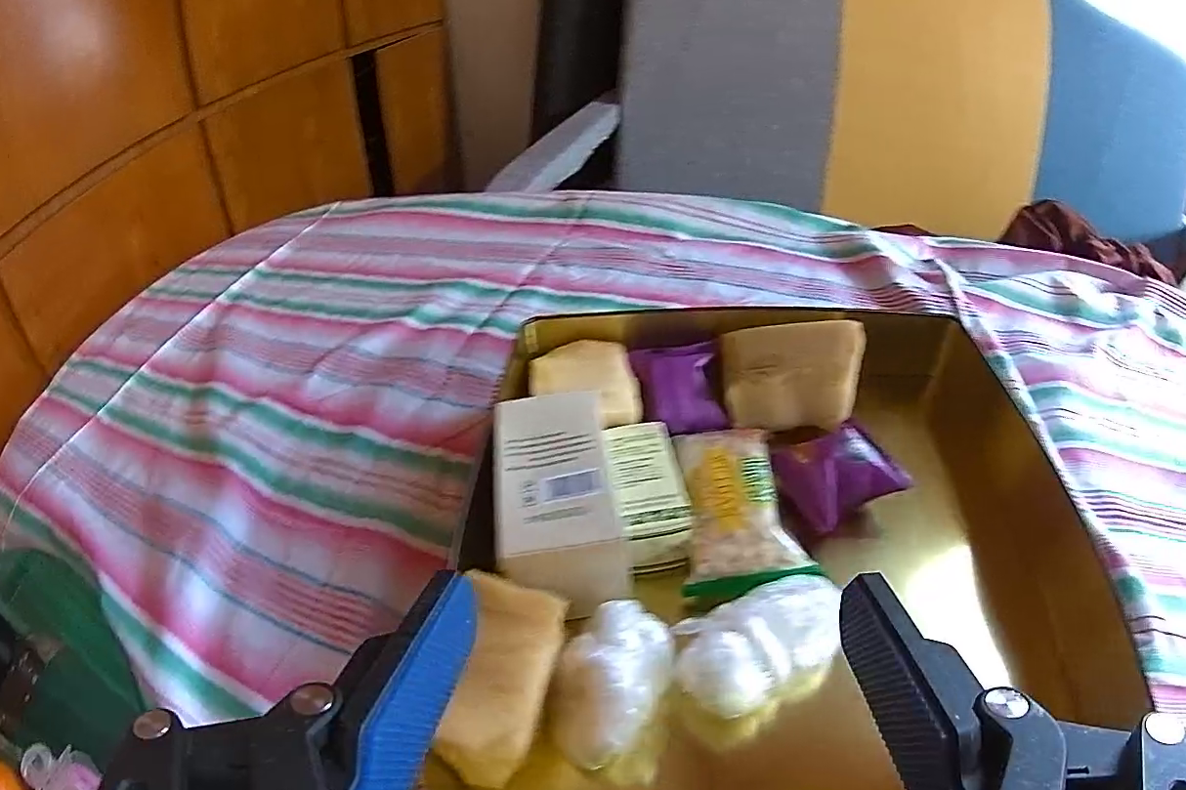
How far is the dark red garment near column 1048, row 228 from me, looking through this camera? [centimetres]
about 65.3cm
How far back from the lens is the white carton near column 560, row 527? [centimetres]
about 22.8cm
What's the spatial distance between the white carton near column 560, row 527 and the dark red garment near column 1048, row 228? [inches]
about 30.2in
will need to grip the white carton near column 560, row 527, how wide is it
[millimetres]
about 48mm
